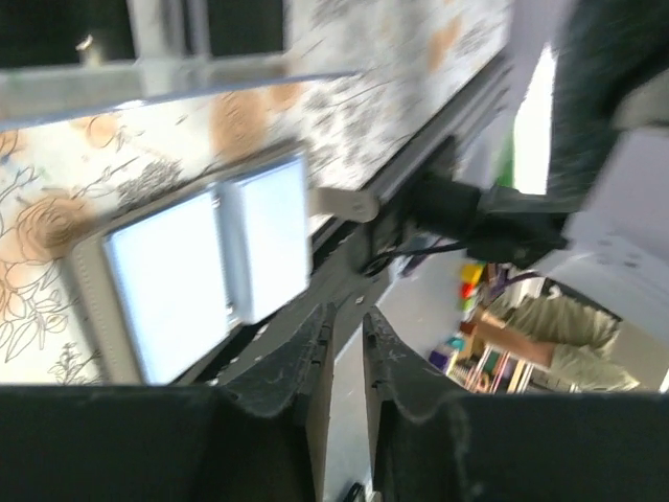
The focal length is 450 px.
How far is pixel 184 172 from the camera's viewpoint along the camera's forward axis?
0.22m

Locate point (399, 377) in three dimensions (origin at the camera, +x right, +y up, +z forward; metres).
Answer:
(0.012, -0.024, 0.084)

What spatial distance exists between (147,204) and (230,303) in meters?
0.08

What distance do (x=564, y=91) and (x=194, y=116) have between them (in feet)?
0.53

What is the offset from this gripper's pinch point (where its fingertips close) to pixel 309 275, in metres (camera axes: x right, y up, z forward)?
(-0.023, 0.001, 0.207)

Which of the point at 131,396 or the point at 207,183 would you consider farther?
the point at 207,183

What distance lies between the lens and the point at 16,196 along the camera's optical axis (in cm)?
16.4

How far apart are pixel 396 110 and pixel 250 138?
18.4 cm

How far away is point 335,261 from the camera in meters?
0.38

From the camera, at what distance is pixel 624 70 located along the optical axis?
0.498ft

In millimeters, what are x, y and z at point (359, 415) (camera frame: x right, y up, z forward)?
(31, -206, 560)

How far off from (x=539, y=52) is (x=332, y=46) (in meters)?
0.47

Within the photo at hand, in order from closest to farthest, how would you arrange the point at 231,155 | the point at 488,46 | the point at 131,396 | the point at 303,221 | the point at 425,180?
the point at 131,396 → the point at 231,155 → the point at 303,221 → the point at 425,180 → the point at 488,46

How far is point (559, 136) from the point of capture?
0.538 feet

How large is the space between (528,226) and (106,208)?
340 mm

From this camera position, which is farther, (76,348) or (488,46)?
(488,46)

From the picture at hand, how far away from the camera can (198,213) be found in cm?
22.3

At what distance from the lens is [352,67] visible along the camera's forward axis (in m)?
0.32

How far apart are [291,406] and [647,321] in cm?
44.3

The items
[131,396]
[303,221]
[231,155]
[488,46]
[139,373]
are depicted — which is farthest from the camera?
[488,46]

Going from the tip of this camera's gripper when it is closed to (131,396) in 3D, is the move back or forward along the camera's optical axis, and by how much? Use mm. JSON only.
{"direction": "back", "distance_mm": 115}

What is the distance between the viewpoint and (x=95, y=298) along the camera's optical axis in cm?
19.7

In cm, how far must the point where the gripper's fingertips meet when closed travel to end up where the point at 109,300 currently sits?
11.6

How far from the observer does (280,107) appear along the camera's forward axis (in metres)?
0.27

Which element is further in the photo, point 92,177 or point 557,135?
point 92,177

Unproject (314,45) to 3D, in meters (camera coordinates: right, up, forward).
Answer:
(-0.012, 0.125, 0.274)

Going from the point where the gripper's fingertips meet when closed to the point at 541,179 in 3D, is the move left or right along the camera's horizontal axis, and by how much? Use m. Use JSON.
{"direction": "right", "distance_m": 0.078}
